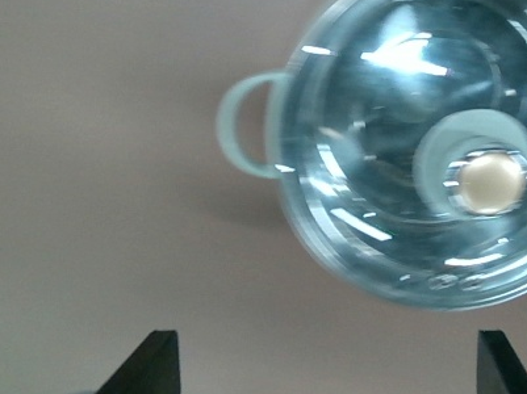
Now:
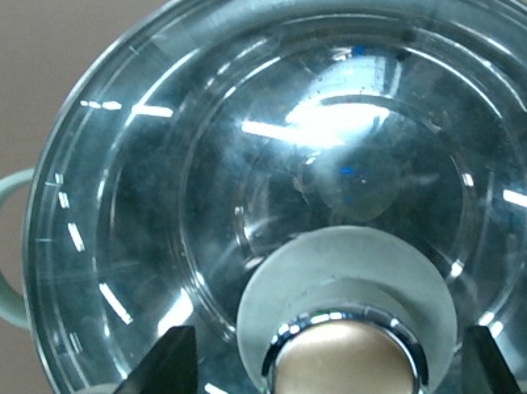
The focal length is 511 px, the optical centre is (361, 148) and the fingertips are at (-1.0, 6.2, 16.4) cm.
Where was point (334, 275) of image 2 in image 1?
[474, 135]
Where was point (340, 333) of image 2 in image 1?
[488, 159]
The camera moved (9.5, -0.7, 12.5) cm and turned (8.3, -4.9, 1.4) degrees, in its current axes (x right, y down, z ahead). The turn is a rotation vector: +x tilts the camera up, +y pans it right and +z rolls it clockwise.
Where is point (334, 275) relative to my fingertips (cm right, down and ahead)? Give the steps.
In image 1: (474, 135)
Lens distortion: small
With the camera's turn undone = (474, 135) rotated by (-8.3, 4.9, -1.4) degrees = (522, 207)
Shift in x = 522 - 334 = 188 px
Pixels from centre = 522 - 361 = 161 px
Depth = (focal length × move right - pixels from centre × move ahead) / shift = (511 × 9.5 - 161 × 12.5) / 188 = (4854.5 - 2012.5) / 188 = 2842 / 188 = 15.1 cm
Right of the camera = (x - centre x) × depth / focal length = (334 - 361) × 15.1 / 511 = -0.8 cm
Down from the camera = (y - centre y) × depth / focal length = (275 - 148) × 15.1 / 511 = 3.8 cm
Offset = (right, down, depth) - fingertips = (-0.8, 3.8, 15.1) - (-1.0, 6.2, 16.4) = (0.2, -2.4, -1.3) cm
Between the fingers? no
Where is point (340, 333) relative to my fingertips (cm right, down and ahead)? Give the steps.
In image 1: (488, 159)
Lens distortion: small
With the camera's turn undone = (488, 159) rotated by (-8.3, 4.9, -1.4) degrees = (539, 231)
Shift in x = 539 - 340 = 199 px
Pixels from centre = 539 - 361 = 178 px
Depth = (focal length × move right - pixels from centre × move ahead) / shift = (511 × 9.5 - 178 × 12.5) / 199 = (4854.5 - 2225) / 199 = 2629.5 / 199 = 13.2 cm
Right of the camera = (x - centre x) × depth / focal length = (340 - 361) × 13.2 / 511 = -0.5 cm
Down from the camera = (y - centre y) × depth / focal length = (333 - 148) × 13.2 / 511 = 4.8 cm
Offset = (right, down, depth) - fingertips = (-0.5, 4.8, 13.2) - (-1.0, 6.2, 16.4) = (0.5, -1.4, -3.2) cm
Between the fingers? maybe
